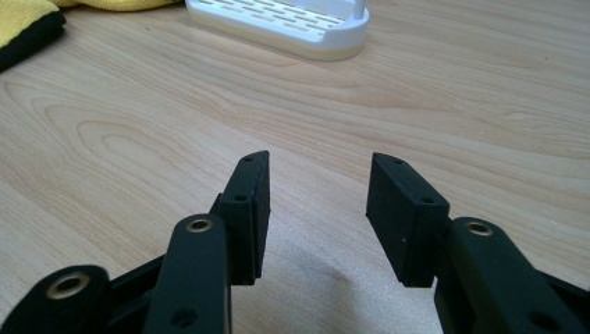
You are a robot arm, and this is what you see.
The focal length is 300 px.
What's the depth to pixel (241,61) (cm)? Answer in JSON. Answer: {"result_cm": 22.7}
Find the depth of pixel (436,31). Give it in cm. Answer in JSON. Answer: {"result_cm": 27.3}
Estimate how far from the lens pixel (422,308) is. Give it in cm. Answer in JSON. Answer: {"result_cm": 11.5}
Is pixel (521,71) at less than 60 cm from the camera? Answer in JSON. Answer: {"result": true}
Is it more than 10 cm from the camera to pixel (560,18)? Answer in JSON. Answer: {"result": true}
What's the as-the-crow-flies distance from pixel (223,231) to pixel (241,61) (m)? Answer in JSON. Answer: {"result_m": 0.187}
